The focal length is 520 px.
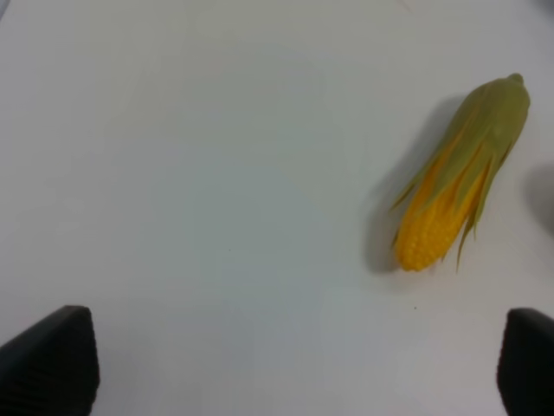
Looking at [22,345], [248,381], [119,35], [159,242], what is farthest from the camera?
[119,35]

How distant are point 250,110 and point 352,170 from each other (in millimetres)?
106

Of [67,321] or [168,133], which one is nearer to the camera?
[67,321]

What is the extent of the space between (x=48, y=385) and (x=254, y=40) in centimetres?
44.2

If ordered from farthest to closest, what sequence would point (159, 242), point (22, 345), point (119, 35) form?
point (119, 35), point (159, 242), point (22, 345)

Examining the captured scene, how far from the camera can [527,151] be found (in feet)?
1.514

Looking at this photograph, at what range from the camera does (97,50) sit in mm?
491

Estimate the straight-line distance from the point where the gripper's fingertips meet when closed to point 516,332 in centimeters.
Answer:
4.9

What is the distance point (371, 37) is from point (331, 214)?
185mm

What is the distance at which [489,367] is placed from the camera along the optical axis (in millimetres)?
378

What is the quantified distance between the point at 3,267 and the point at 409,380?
1.020 feet

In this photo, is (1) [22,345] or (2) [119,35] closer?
(1) [22,345]

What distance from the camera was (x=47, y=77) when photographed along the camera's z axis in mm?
477

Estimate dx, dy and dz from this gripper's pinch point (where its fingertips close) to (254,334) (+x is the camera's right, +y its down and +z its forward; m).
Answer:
(-0.024, 0.059, 0.259)

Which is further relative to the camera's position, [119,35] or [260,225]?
[119,35]

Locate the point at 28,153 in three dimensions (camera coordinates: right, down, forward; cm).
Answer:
(-21.3, -4.8, 44.5)

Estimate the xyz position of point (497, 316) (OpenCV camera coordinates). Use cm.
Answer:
(16.1, 7.9, 39.7)

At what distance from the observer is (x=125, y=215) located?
0.425 meters

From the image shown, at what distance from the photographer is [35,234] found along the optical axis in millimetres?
415

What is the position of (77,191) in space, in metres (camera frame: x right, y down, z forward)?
(-0.167, -0.016, 0.433)

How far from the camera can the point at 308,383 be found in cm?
36.6

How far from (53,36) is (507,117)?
40.9cm

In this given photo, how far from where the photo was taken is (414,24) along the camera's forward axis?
1.659 ft

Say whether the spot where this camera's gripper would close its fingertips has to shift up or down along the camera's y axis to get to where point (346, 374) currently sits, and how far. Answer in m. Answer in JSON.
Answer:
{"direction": "down", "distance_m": 0.085}

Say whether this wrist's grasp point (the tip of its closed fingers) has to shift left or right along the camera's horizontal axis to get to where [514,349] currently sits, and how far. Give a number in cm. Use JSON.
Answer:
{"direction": "right", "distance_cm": 4.8}

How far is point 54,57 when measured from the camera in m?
0.487

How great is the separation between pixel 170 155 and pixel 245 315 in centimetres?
15.4
